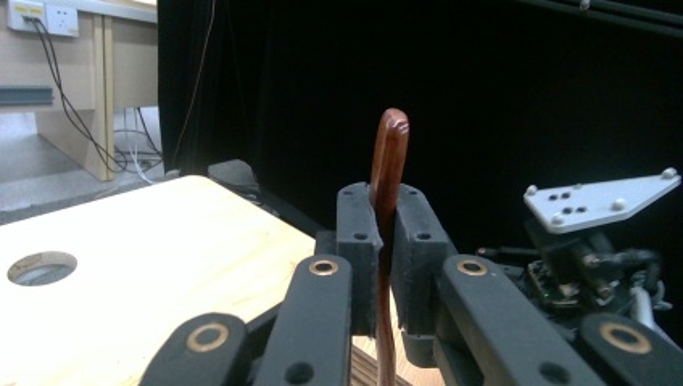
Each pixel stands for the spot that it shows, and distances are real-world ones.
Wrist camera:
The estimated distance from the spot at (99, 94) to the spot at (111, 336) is 134.6 centimeters.
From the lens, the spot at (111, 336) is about 28.4 centimeters away.
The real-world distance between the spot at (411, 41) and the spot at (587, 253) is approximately 98.2 centimeters.
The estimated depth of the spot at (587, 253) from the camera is 20.0 centimeters.
